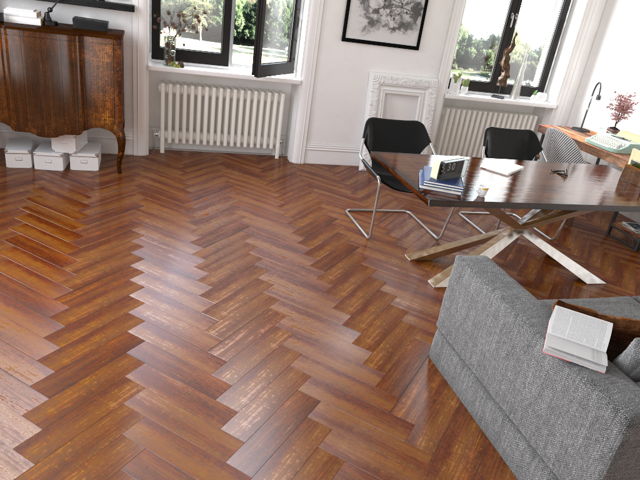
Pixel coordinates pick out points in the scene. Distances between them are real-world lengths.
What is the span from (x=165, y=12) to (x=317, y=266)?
324 cm

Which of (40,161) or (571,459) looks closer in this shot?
(571,459)

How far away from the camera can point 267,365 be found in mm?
2889

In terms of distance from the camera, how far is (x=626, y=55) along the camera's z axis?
613cm

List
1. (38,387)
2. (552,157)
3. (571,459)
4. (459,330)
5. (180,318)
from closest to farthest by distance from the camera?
1. (571,459)
2. (38,387)
3. (459,330)
4. (180,318)
5. (552,157)

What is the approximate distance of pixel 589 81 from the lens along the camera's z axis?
6635mm

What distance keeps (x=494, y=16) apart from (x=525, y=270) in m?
3.50

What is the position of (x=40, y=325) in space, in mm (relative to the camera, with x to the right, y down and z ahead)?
(-1481, 388, 2934)

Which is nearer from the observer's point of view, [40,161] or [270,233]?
[270,233]

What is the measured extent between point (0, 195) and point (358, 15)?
3.76 m

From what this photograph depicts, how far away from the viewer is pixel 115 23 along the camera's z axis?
5141 mm

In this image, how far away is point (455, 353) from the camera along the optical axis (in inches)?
114

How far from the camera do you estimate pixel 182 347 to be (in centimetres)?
293

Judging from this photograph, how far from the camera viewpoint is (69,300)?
10.4 feet

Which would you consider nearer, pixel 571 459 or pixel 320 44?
pixel 571 459

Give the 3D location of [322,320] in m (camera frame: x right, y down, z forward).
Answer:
(0.01, 0.41, 3.35)

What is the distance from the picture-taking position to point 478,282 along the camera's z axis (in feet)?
8.84

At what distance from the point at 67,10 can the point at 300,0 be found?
2.24 m

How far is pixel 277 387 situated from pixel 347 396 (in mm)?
351

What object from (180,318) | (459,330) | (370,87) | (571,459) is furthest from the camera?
(370,87)

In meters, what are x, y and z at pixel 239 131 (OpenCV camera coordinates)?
(-0.88, -1.31, 6.03)

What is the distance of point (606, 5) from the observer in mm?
6391

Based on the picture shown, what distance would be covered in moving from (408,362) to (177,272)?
5.28 ft
